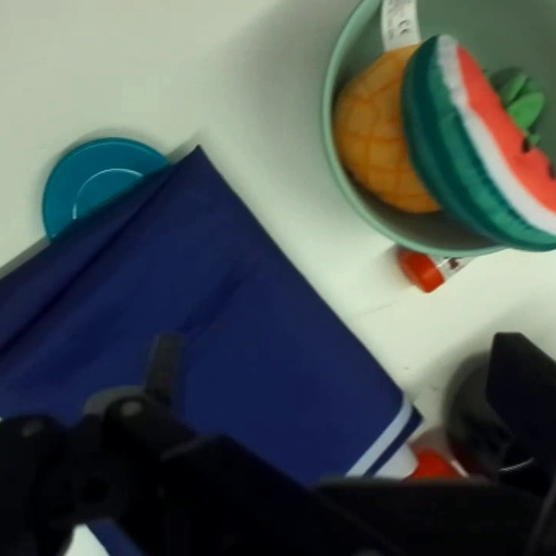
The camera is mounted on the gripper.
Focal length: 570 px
approx. length of the teal disc located at (96, 183): 0.080 m
the teal disc located at (96, 183) width (real): 0.041 m
the watermelon located at (492, 155) distance from viewpoint: 0.277 m
the teal disc located at (96, 183) camera range: 0.383 m
the cloth located at (221, 309) range from camera: 0.394 m
